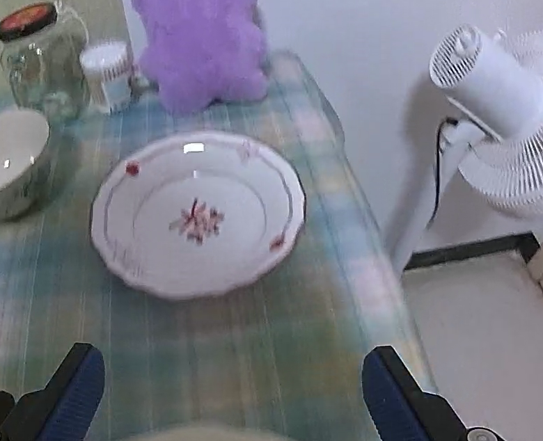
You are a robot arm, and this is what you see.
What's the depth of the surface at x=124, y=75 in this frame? 446mm
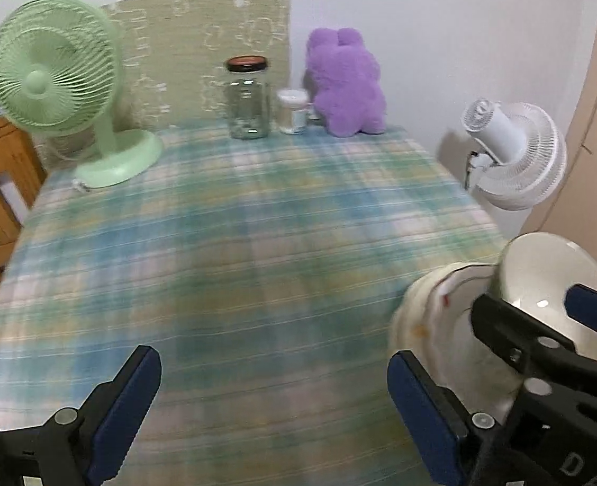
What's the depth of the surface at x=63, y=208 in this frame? 408mm
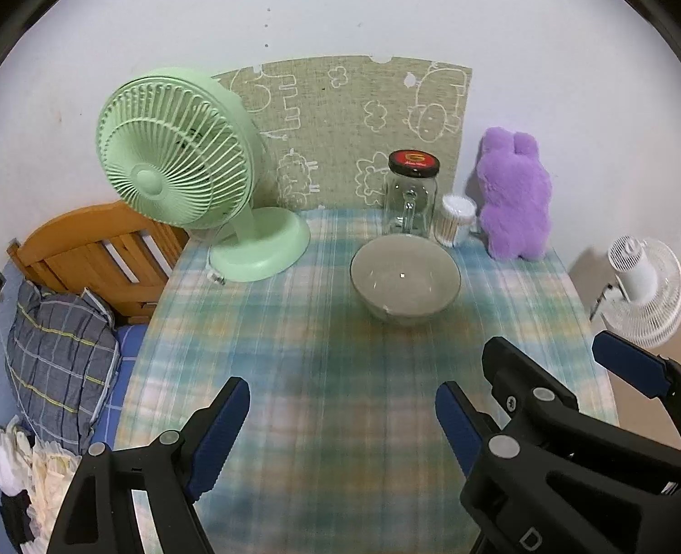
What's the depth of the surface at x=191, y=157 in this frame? 212mm
